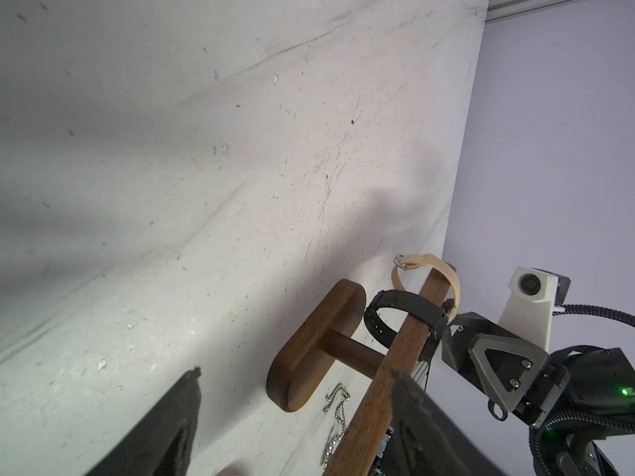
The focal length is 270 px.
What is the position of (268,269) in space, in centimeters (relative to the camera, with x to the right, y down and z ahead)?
(-3.5, 2.0, 18.5)

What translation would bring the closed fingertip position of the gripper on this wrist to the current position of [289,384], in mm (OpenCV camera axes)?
(-15, 52, 102)

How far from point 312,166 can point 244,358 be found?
13.9 centimetres

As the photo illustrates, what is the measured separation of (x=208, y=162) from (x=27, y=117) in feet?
0.219

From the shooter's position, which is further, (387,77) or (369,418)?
(387,77)

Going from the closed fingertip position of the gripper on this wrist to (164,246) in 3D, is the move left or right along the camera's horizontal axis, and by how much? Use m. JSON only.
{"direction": "left", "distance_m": 0.068}

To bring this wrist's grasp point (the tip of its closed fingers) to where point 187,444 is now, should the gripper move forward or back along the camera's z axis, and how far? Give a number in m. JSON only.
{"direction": "back", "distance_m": 0.018}

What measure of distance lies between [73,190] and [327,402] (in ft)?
0.971

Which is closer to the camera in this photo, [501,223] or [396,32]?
[396,32]

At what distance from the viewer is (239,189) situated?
0.154 meters

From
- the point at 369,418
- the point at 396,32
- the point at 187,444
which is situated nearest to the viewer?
the point at 187,444

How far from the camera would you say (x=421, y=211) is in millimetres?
440

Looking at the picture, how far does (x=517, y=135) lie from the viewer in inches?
22.77

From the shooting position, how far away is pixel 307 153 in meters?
0.196

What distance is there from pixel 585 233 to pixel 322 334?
0.592 metres

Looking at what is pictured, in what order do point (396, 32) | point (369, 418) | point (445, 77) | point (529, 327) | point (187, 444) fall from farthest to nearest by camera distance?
point (445, 77) > point (529, 327) > point (396, 32) > point (369, 418) > point (187, 444)

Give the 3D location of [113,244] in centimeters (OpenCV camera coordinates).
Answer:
(-8.7, 0.2, 10.8)

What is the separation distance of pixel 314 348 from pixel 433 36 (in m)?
0.375

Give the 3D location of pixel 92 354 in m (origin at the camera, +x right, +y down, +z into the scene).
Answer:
(-0.098, 0.047, 0.109)

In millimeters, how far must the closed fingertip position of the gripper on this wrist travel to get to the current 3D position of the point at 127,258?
90

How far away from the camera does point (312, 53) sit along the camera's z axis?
18.0cm

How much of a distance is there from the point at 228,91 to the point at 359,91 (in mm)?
137

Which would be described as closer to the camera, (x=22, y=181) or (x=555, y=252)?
(x=22, y=181)

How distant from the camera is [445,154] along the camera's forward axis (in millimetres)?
486

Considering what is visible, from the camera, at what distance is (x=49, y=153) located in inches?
3.43

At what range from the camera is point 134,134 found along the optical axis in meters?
0.107

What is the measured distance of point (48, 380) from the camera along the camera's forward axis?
9.9 centimetres
